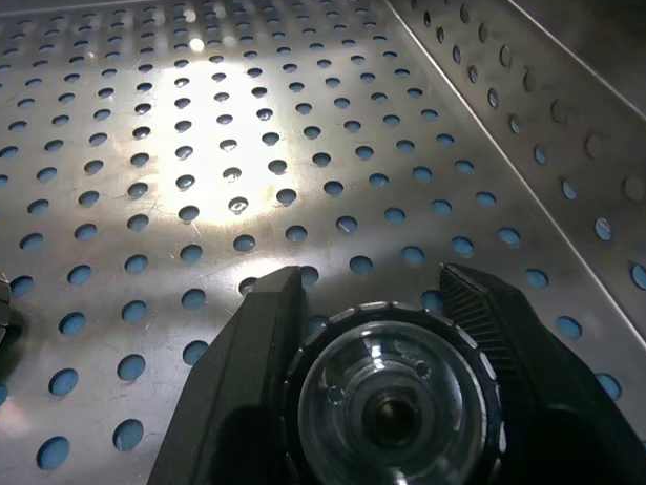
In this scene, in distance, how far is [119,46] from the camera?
19.5 cm

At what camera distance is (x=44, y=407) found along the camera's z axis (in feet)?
0.324

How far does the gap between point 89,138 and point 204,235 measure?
7.1cm

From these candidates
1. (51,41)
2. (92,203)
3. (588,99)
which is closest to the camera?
(588,99)

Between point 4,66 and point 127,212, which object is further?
point 4,66

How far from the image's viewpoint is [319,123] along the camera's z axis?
0.523 ft

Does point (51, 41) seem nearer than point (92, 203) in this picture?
No

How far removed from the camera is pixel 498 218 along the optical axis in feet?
0.434

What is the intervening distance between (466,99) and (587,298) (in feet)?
0.298

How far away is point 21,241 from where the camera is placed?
129mm

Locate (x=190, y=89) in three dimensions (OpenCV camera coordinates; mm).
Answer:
(-56, -65, 174)

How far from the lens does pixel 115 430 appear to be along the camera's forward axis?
9.5 cm

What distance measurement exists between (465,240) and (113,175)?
122 millimetres

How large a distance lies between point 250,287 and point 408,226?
52 millimetres

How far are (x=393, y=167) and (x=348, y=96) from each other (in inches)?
1.74

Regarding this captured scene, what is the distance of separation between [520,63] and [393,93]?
0.050m

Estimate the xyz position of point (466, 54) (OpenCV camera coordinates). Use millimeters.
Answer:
(57, -75, 162)

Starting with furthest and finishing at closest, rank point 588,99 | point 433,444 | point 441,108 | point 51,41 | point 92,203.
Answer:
1. point 51,41
2. point 441,108
3. point 92,203
4. point 588,99
5. point 433,444

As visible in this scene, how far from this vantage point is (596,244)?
120 millimetres

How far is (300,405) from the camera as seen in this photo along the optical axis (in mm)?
72

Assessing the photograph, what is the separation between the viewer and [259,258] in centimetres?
12.3

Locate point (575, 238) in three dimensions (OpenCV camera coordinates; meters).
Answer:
(0.078, -0.001, 0.126)

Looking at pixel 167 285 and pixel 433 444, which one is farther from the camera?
pixel 167 285
